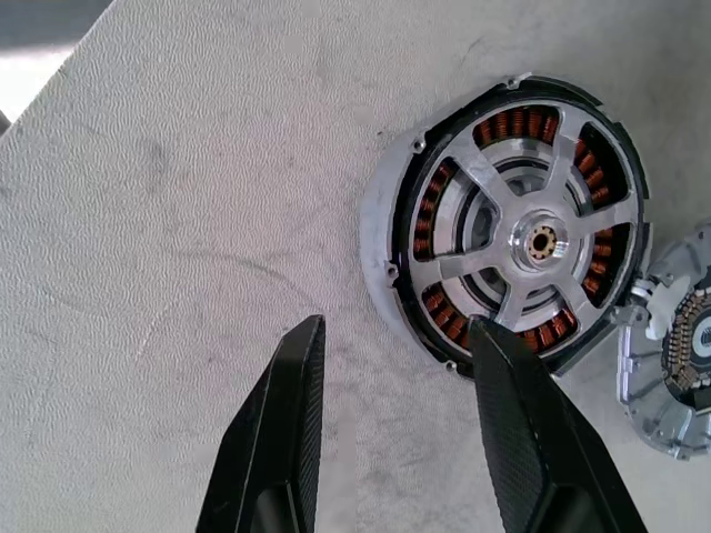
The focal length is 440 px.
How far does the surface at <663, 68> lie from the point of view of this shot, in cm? It's roughly 18.3 cm from the lens.
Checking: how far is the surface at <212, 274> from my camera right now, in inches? It's roughly 5.5 in from the lens.
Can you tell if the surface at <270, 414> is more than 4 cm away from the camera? Yes
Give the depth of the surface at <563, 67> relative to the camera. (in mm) It's roughly 167 mm from the lens.
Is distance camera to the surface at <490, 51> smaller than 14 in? Yes
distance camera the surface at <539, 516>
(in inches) I'd estimate 2.4 in.
